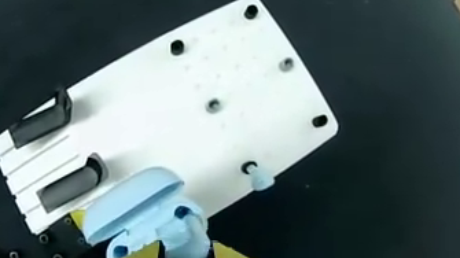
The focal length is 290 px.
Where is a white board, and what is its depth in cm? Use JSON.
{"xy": [140, 115], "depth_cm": 24.4}
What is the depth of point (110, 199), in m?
0.110
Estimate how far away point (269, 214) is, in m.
0.249
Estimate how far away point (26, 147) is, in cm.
23.8
